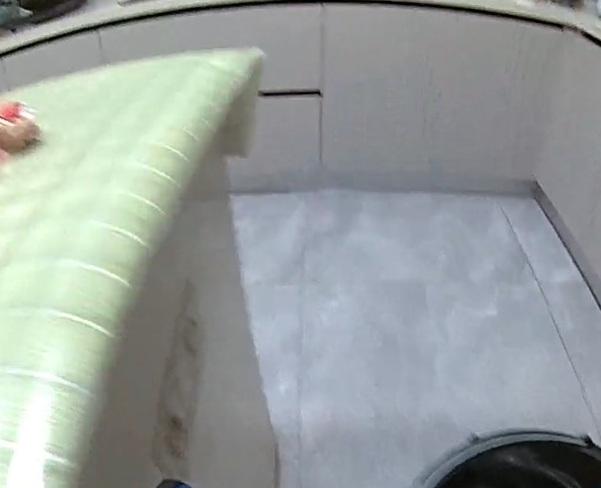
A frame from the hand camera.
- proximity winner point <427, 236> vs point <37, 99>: Point <37, 99>
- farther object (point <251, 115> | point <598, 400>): Point <598, 400>
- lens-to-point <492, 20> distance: 145 centimeters
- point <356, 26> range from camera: 151 centimeters
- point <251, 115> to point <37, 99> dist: 27 centimeters
